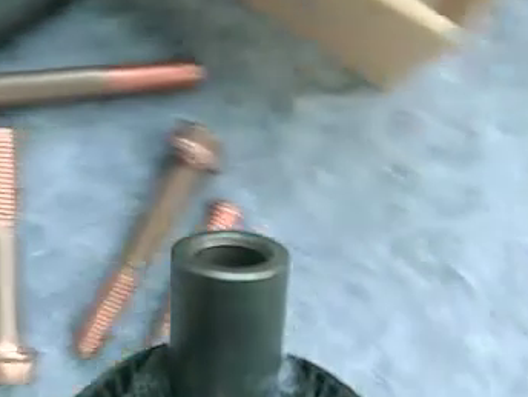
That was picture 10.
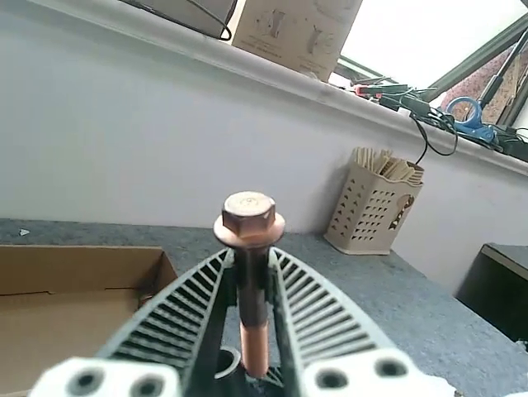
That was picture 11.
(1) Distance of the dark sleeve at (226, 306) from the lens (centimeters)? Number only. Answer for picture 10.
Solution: 10.0
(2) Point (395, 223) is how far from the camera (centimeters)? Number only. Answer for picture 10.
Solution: 21.9
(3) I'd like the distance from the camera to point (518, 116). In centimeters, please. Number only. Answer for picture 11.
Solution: 114.6
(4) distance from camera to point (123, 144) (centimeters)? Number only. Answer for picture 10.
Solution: 21.2
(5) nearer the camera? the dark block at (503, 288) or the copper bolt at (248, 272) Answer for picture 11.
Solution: copper bolt
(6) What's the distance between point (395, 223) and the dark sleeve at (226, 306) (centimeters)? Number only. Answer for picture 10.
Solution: 12.8
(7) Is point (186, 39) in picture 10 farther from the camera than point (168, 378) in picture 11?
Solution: Yes
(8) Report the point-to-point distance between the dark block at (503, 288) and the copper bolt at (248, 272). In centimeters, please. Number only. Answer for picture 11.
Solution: 136.2
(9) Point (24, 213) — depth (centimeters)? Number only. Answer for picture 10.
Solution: 20.7
